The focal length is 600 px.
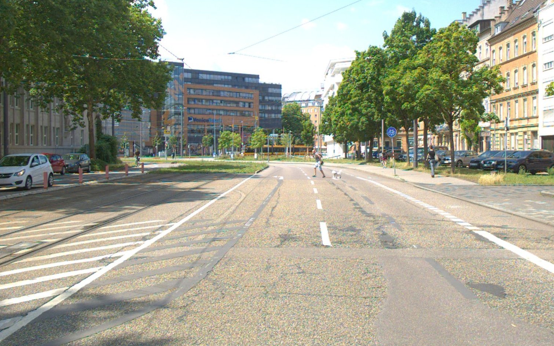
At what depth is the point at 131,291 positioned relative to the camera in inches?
266

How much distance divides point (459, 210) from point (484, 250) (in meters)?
6.94

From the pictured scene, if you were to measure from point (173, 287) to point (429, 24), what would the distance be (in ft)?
141

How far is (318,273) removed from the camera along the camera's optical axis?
7.73 m

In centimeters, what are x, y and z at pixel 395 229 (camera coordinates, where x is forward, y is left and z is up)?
(1235, -246, -112)

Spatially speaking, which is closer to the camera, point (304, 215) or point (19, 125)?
point (304, 215)

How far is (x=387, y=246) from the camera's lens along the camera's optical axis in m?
10.3

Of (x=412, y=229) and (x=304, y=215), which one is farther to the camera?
(x=304, y=215)

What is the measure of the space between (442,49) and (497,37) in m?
41.5

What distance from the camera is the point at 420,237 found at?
36.8 feet

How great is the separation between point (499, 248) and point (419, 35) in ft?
117

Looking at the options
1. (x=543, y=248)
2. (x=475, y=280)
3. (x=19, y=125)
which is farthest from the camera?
(x=19, y=125)

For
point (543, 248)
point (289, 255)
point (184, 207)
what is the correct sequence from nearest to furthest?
point (289, 255)
point (543, 248)
point (184, 207)

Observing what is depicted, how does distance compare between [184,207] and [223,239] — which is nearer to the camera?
[223,239]

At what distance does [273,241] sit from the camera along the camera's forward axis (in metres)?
10.6

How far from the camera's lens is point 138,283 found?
7116mm

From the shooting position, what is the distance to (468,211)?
16.4m

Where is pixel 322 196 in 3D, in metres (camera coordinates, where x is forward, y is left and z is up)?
(21.15, -1.62, -0.79)

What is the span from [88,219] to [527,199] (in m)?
14.9

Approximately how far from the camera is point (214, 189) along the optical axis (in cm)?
2493

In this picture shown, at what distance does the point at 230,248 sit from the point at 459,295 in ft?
14.0

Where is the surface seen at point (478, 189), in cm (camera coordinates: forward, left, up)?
(2548, -869, -69)

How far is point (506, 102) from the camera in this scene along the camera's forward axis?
70.0 m
